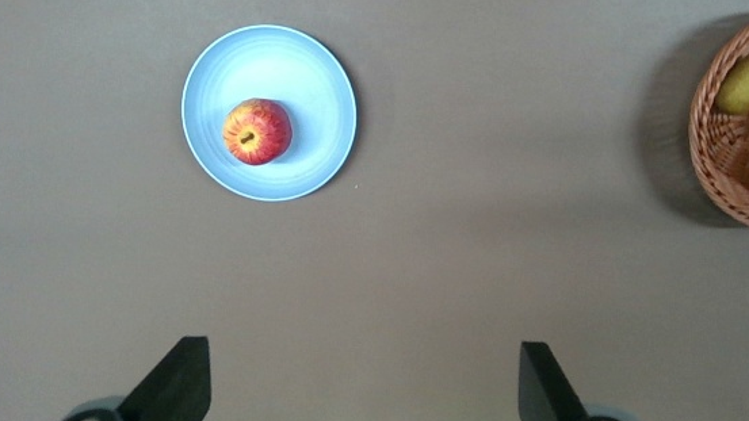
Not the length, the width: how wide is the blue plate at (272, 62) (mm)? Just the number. 197
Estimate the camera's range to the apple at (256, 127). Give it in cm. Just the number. 55.5
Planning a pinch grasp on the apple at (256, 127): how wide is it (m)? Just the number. 0.074
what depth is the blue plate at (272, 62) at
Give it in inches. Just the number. 23.7
